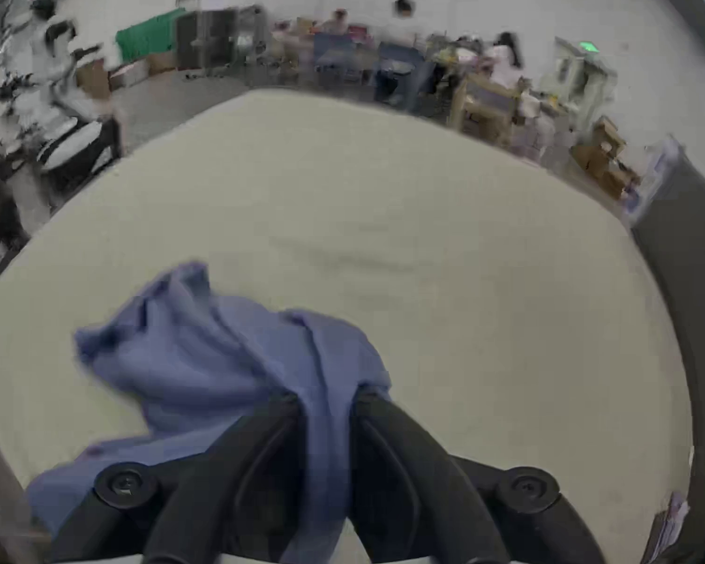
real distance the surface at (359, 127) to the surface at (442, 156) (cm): 30.7
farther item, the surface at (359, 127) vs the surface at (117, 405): surface at (359, 127)
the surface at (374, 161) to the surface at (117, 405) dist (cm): 73.9
